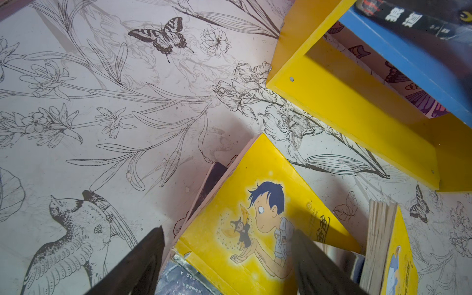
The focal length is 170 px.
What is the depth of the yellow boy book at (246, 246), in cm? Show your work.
Real span ≈ 14.9 cm
Edges: (208, 280), (312, 190)
Span in the image = √((312 − 208)² + (280 − 190)²) = 138 px
Depth = focal length × real span ÷ span in the image = 170 × 14.9 ÷ 138 = 18.4 cm
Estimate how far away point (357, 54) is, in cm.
47.6
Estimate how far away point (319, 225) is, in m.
0.206
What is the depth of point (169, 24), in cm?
26.8
